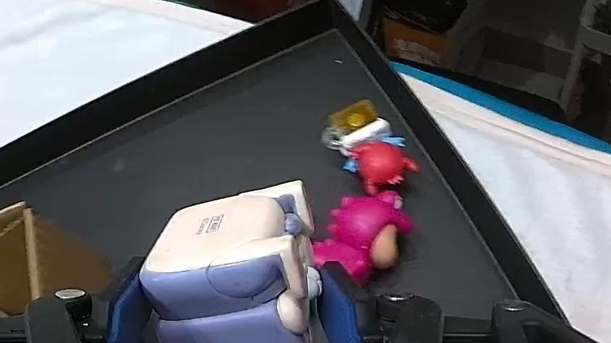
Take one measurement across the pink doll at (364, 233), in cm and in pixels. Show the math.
True size: about 3.8 cm
Edge pixels: (331, 217), (397, 249)
Apparent size = sqrt((397 - 331)^2 + (249 - 217)^2) = 73 px
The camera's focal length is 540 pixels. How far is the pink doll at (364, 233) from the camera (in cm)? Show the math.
Distance = focal length * true size / apparent size = 540 * 3.8 / 73 = 28.1 cm
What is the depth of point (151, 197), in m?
0.342
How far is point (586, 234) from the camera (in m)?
0.246
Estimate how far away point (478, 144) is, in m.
0.295
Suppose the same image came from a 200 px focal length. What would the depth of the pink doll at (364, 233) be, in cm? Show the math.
Distance = focal length * true size / apparent size = 200 * 3.8 / 73 = 10.4 cm
